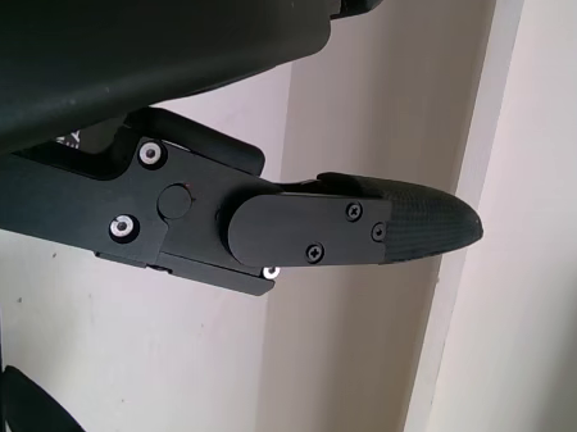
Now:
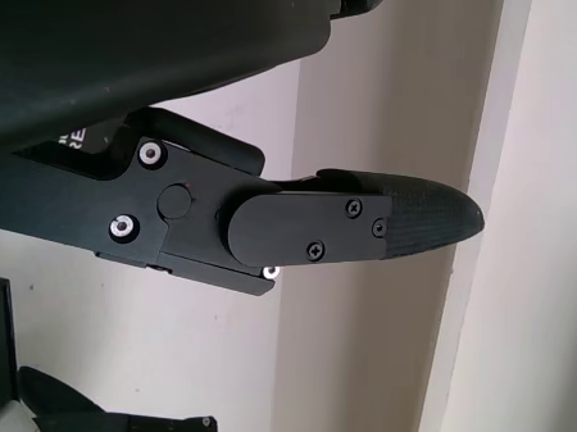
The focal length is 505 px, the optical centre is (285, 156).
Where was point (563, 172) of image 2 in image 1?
[549, 185]
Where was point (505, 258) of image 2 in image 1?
[491, 269]
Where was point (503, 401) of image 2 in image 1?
[486, 410]
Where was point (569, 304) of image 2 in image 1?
[553, 315]
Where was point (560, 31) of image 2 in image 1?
[548, 48]
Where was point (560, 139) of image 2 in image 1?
[547, 153]
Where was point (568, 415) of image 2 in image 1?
[550, 424]
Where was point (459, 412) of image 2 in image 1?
[443, 420]
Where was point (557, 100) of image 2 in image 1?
[544, 115]
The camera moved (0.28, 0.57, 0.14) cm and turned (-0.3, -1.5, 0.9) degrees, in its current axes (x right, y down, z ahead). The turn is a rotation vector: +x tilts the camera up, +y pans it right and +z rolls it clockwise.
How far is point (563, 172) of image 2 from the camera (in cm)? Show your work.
Match in image 1: (549, 185)
Lens distortion: small
Corrected for the turn = (549, 185) rotated by (0.3, 1.5, -0.9) degrees = (566, 178)
Parallax in y = 178 − 172 = 6 px, too small to triangulate
Depth by eye ≈ 39.5 cm
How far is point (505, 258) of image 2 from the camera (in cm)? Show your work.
Match in image 1: (491, 269)
Lens distortion: small
Corrected for the turn = (491, 269) rotated by (0.3, 1.5, -0.9) degrees = (508, 264)
Parallax in y = 264 − 258 = 6 px, too small to triangulate
Depth by eye ≈ 42.0 cm
